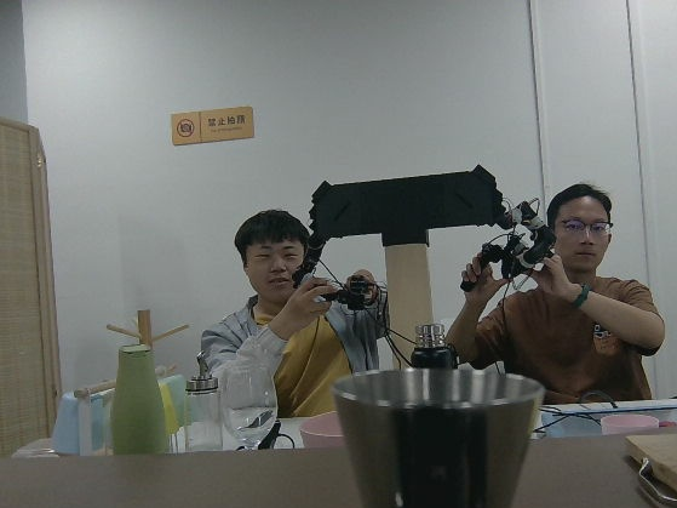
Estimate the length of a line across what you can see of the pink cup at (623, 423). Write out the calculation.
Physical size: about 7.7 cm
Opposite edges: (601, 425), (657, 421)
Apparent size = sqrt((657 - 601)^2 + (425 - 421)^2) = 56 px
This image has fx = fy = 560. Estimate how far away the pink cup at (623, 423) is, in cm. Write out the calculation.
Depth = focal length * physical size / apparent size = 560 * 7.7 / 56 = 77.0 cm
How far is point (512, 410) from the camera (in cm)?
19.9
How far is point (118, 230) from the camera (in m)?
2.770
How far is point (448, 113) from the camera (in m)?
2.584
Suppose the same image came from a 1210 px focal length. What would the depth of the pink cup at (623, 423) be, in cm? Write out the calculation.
Depth = focal length * physical size / apparent size = 1210 * 7.7 / 56 = 166.4 cm
